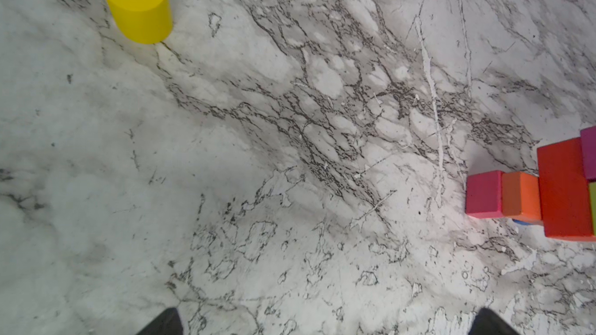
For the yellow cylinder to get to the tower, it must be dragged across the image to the right.
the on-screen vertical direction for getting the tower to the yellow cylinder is up
